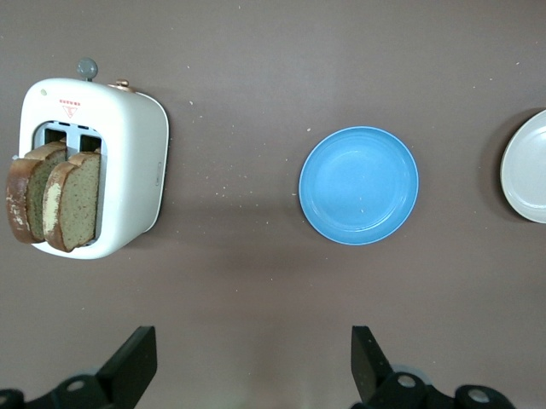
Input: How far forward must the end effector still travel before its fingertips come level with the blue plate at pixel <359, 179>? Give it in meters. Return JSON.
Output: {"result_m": 0.405}
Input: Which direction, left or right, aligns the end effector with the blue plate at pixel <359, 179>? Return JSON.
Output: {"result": "right"}
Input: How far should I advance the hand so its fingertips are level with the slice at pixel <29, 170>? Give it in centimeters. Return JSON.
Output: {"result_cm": 18.2}
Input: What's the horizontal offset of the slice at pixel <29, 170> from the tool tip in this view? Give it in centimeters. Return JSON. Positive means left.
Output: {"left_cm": 24.5}
